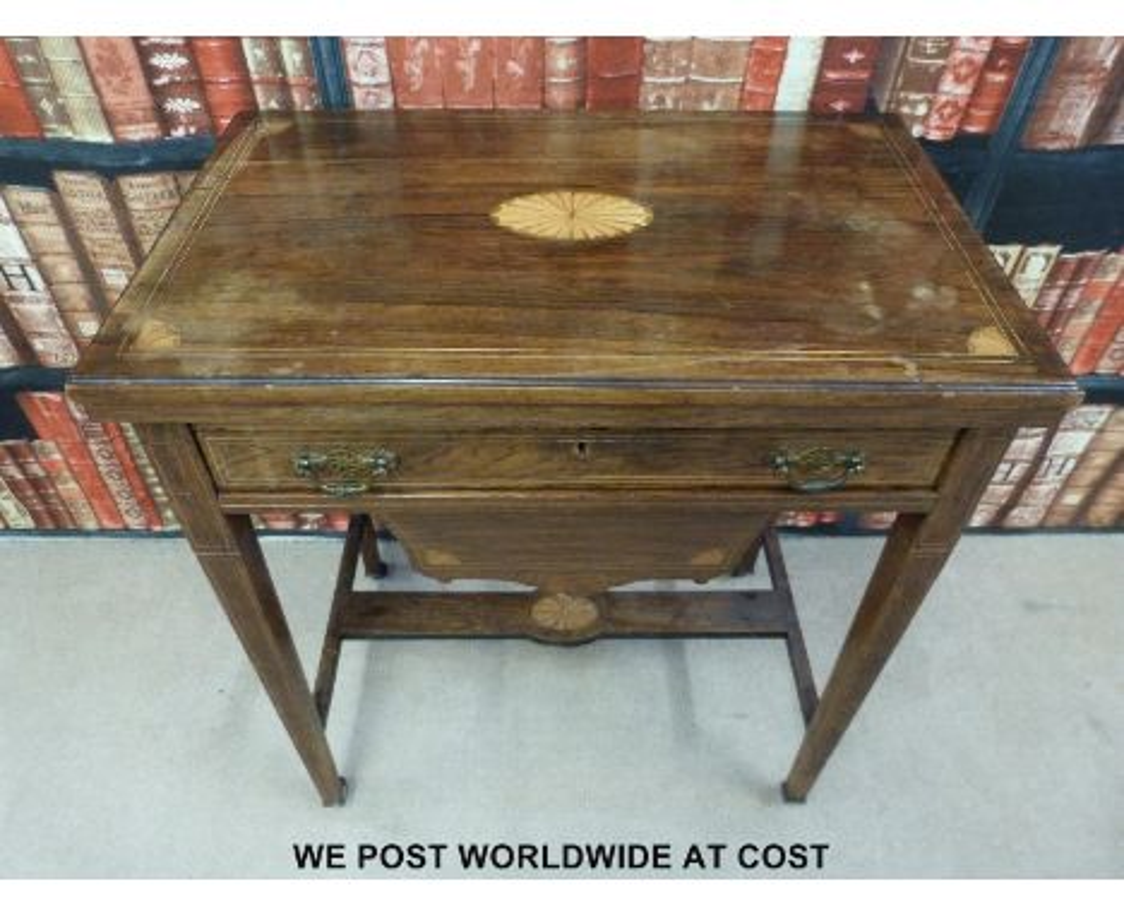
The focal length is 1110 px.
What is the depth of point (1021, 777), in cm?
138.5
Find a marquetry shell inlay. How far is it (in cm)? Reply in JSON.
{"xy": [572, 215], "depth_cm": 99.6}
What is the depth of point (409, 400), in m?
0.833
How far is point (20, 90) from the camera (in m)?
1.168
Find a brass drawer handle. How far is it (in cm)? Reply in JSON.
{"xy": [344, 469], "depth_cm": 89.8}
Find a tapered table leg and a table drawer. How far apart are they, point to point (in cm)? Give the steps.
Tapered table leg: at (243, 594), depth ≈ 101.2 cm
Table drawer: at (572, 457), depth ≈ 90.0 cm
Gap in the image plane ≈ 32.3 cm
Depth gap = 101.2 - 90.0 = 11.2 cm
Straight-line distance = √(gap in the image plane² + depth gap²) = √(32.3² + 11.2²) = 34.2 cm
